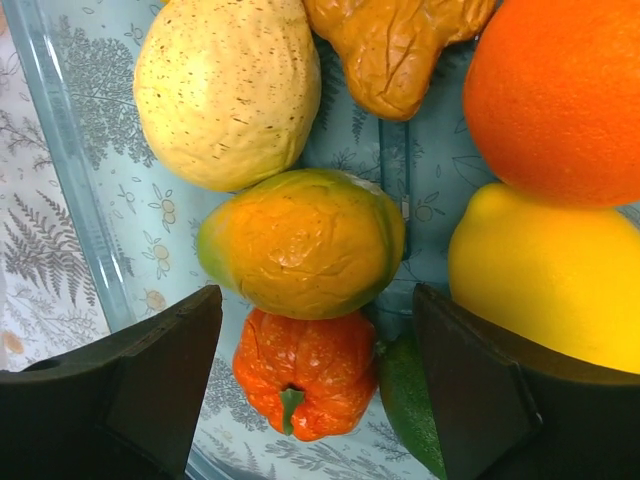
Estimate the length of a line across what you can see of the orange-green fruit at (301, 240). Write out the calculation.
Actual size: about 5.7 cm
Endpoints: (301, 170), (301, 318)
Apparent size = 318 - 170 = 148 px
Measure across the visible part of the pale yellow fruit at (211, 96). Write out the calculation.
Actual size: about 6.9 cm
Endpoints: (134, 96), (319, 96)
Apparent size = 319 - 134 = 185 px
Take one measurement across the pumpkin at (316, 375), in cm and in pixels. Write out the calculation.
Actual size: about 7.4 cm
Endpoints: (233, 373), (375, 377)
Apparent size = sqrt((375 - 233)^2 + (377 - 373)^2) = 142 px
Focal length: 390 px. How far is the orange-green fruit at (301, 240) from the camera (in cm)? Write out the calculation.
Depth = focal length * actual size / apparent size = 390 * 5.7 / 148 = 15.0 cm
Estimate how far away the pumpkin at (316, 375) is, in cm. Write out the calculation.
Depth = focal length * actual size / apparent size = 390 * 7.4 / 142 = 20.3 cm
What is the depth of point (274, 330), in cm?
18.9
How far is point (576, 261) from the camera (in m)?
0.119
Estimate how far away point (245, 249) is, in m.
0.151
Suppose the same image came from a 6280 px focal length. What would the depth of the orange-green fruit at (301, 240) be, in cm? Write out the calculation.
Depth = focal length * actual size / apparent size = 6280 * 5.7 / 148 = 241.9 cm
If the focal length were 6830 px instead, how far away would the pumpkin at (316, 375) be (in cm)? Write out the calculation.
Depth = focal length * actual size / apparent size = 6830 * 7.4 / 142 = 355.9 cm
